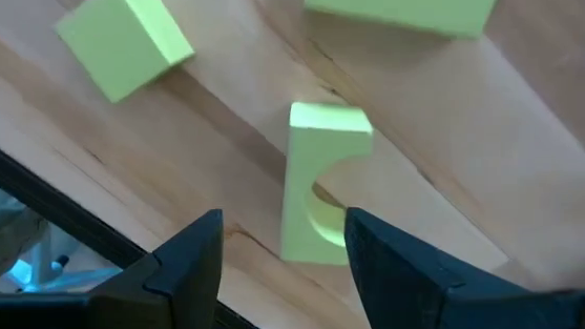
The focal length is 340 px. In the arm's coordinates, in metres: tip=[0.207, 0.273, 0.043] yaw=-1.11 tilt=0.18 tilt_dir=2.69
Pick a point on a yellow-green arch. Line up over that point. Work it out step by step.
Yellow-green arch: pixel (312, 235)
Going straight down, the gripper lands at: (291, 184)
Gap right in the picture: about 0.010 m
Gap up in the picture: about -0.025 m
Picture right, in the arm's axes = (cos(yaw), sin(yaw)) = (cos(-1.11), sin(-1.11)) = (0.445, -0.896)
Picture up, in the arm's axes = (-sin(yaw), cos(yaw)) = (0.896, 0.445)
Move = gap right * picture right + gap up * picture up = 0.010 * (0.445, -0.896) + (-0.025) * (0.896, 0.445) = (-0.018, -0.020) m
Target = tip + move = (0.207, 0.273) + (-0.018, -0.020) = (0.189, 0.253) m
Distance to move = sqrt((-0.018)^2 + (-0.020)^2) = 0.027 m
Lined up before the move (within 0.02 m)? 0.027 >= 0.02, so no
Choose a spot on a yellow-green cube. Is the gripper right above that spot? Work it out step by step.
Yellow-green cube: pixel (126, 37)
Going straight down, the gripper lands at: (291, 184)
Gap right in the picture: about -0.058 m
Gap up in the picture: about 0.052 m
Picture right, in the arm's axes = (cos(yaw), sin(yaw)) = (cos(-1.11), sin(-1.11)) = (0.445, -0.896)
Picture up, in the arm's axes = (-sin(yaw), cos(yaw)) = (0.896, 0.445)
Move = gap right * picture right + gap up * picture up = -0.058 * (0.445, -0.896) + 0.052 * (0.896, 0.445) = (0.021, 0.075) m
Target = tip + move = (0.207, 0.273) + (0.021, 0.075) = (0.228, 0.348) m
Distance to move = sqrt(0.021^2 + 0.075^2) = 0.078 m
Lined up (within 0.02 m)? 0.078 >= 0.02, so no
